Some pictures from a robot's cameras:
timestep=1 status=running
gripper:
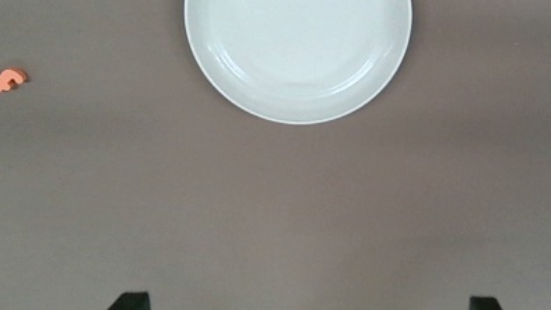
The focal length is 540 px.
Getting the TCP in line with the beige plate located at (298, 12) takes 1.3 inches to the left and 4.4 inches up.
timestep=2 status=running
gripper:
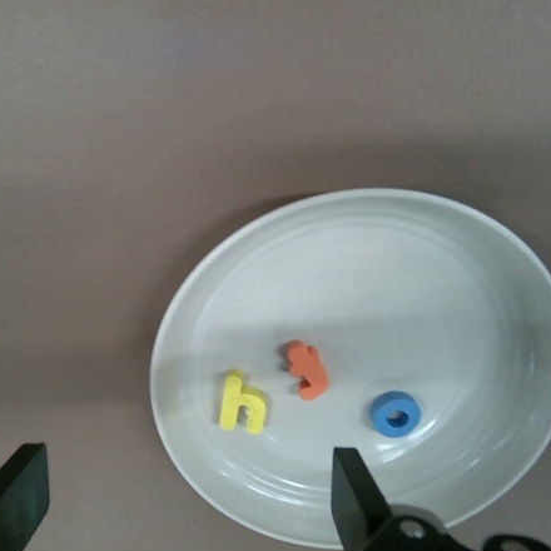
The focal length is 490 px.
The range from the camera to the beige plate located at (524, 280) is 8.5 inches.
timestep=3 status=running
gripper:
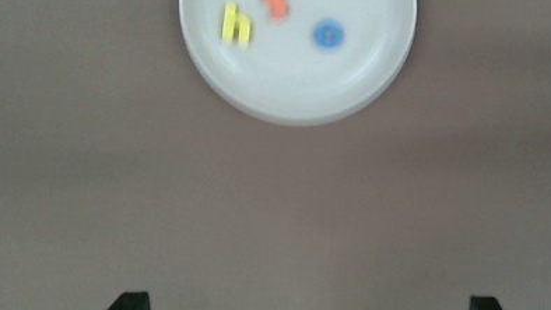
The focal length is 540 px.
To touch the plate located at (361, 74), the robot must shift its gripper 0.9 inches to the right, 2.1 inches up and 13.1 inches forward.
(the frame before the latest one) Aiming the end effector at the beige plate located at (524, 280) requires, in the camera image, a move up.
